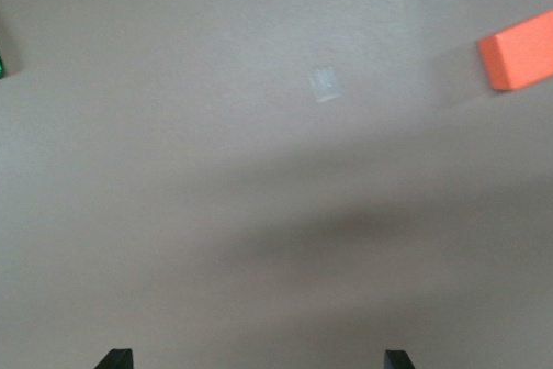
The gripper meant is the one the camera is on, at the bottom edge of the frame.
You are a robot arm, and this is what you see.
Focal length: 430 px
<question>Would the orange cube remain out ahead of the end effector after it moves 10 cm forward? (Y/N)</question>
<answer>Y.</answer>
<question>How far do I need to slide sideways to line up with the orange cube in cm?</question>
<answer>Right by 20.6 cm.</answer>
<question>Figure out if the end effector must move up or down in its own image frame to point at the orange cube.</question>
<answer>Up.</answer>
